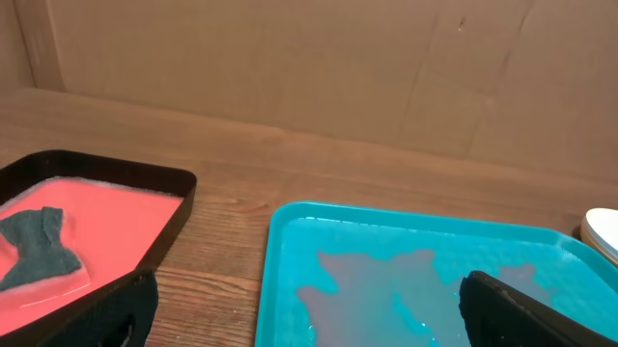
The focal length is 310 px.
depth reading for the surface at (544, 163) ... 25 inches.
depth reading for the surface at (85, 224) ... 12 inches.
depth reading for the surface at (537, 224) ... 18 inches.
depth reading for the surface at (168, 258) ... 12 inches.
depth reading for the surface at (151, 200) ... 14 inches.
